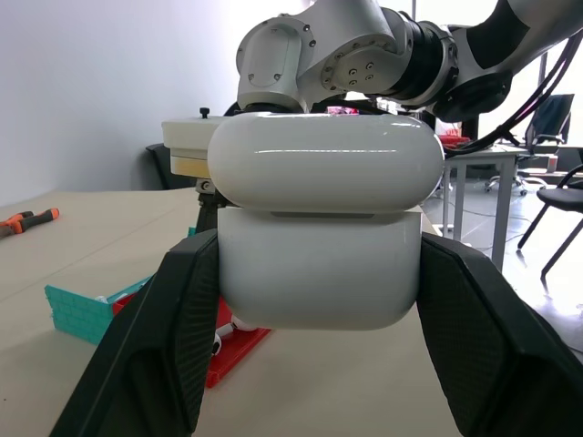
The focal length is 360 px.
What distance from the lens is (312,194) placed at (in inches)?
3.09

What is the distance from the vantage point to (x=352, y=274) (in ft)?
0.270

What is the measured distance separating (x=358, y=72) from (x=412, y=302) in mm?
216

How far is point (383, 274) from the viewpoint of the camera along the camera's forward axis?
8.2 centimetres

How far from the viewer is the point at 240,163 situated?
78mm

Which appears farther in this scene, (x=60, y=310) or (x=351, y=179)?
(x=60, y=310)

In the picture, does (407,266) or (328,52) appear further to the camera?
(328,52)

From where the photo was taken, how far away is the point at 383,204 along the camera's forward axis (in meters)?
0.079

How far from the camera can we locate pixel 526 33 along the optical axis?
0.880 ft

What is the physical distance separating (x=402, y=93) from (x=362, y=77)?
0.054m

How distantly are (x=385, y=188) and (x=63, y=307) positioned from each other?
31.6cm

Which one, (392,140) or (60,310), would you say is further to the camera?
(60,310)

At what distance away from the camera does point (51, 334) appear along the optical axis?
308mm

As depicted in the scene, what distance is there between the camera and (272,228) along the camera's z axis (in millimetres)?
86

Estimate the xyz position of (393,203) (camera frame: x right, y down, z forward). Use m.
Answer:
(0.022, -0.003, 0.078)

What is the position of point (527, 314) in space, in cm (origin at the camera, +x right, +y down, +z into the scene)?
(4.0, 1.6, 6.0)

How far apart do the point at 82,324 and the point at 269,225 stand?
27.7cm

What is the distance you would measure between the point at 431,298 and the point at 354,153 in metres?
0.039

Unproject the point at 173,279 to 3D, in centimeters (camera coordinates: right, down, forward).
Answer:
(-2.3, 1.2, 7.0)

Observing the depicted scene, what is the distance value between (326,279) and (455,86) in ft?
0.985

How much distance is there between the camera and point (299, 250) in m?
0.084
